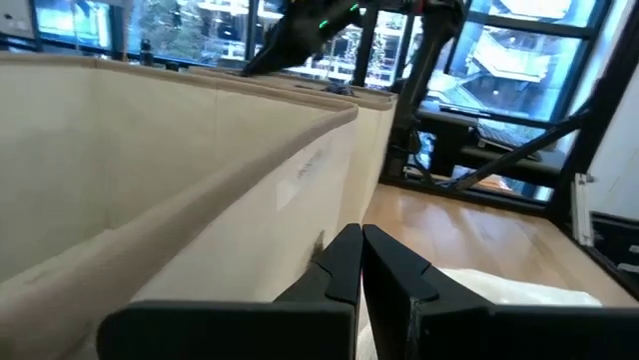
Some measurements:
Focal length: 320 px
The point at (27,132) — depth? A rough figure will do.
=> 28cm
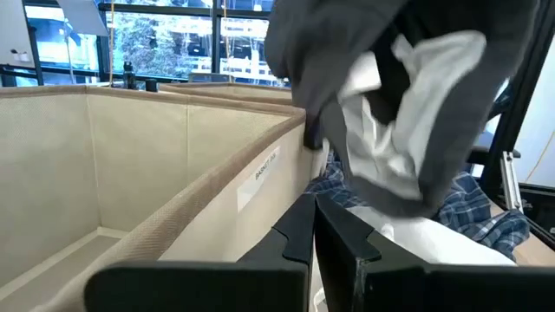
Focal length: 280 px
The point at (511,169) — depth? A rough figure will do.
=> 64cm
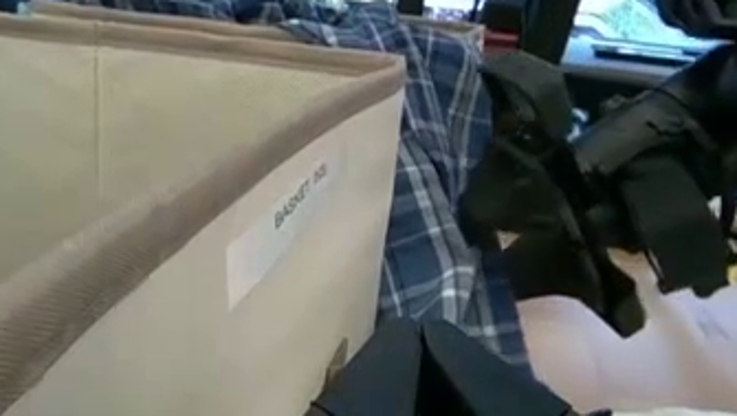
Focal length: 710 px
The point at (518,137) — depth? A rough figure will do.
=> 37cm
